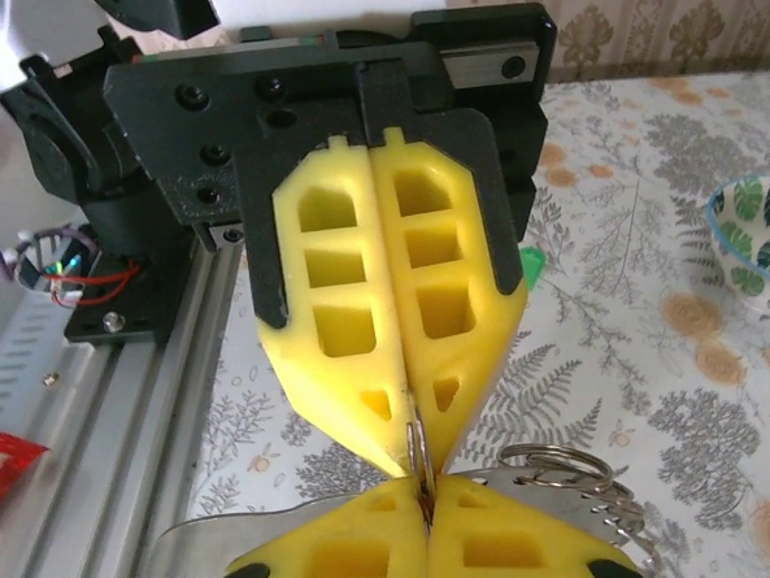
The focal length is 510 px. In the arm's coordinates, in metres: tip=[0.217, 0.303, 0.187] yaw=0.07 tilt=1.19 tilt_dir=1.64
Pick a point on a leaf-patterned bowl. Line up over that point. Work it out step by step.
Leaf-patterned bowl: pixel (769, 221)
Where the gripper would land: (425, 504)
Error right in the image ≈ 0.258 m
Error up in the image ≈ 0.260 m
Image right, in the arm's axes = (cos(yaw), sin(yaw)) = (cos(0.07), sin(0.07)) = (0.998, 0.070)
Image up, in the arm's axes = (-sin(yaw), cos(yaw)) = (-0.070, 0.998)
Move = error right * image right + error up * image up = 0.258 * (0.998, 0.070) + 0.260 * (-0.070, 0.998) = (0.239, 0.278) m
Target = tip + move = (0.217, 0.303) + (0.239, 0.278) = (0.456, 0.581) m
Distance to move = sqrt(0.239^2 + 0.278^2) = 0.367 m
Lined up before moving (within 0.02 m)? 0.367 >= 0.02, so no
